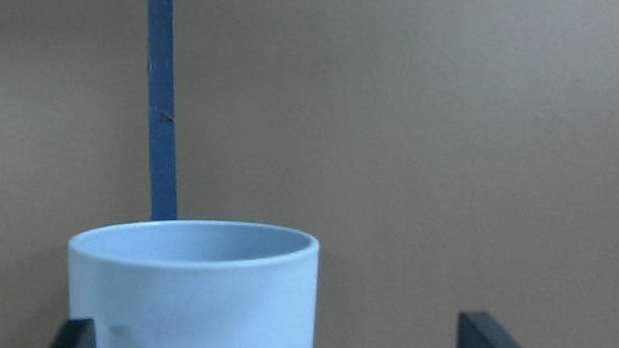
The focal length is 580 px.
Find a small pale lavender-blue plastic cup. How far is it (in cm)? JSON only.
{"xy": [199, 306], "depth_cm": 14.7}
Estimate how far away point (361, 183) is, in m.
0.237
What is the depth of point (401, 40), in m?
0.247
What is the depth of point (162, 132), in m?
0.228
